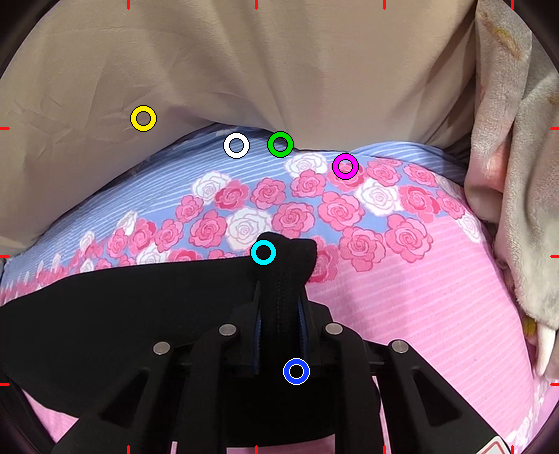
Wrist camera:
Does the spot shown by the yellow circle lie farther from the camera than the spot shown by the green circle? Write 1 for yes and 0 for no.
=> 0
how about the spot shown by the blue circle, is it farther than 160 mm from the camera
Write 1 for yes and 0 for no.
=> 0
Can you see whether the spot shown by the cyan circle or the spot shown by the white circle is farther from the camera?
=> The spot shown by the white circle.
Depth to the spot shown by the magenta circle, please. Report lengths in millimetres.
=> 189 mm.
